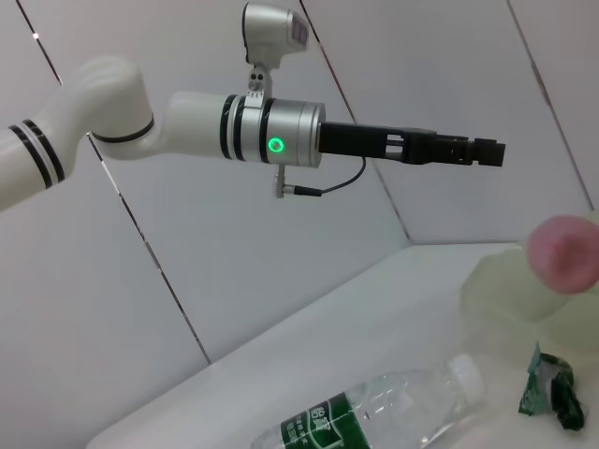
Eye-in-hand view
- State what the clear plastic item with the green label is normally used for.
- It is normally used for holding drinking water or another beverage.
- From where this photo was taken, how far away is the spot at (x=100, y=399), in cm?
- 83.7 cm
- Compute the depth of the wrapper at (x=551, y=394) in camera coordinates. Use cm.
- 37.1 cm
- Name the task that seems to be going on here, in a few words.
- Robotic sorting or picking up of objects
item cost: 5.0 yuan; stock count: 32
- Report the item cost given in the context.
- 5.0 yuan
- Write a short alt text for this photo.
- A white robot arm with a black gripper reaches over a white surface holding a clear plastic bottle and a crumpled green item.
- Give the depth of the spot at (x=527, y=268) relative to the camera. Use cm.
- 55.8 cm
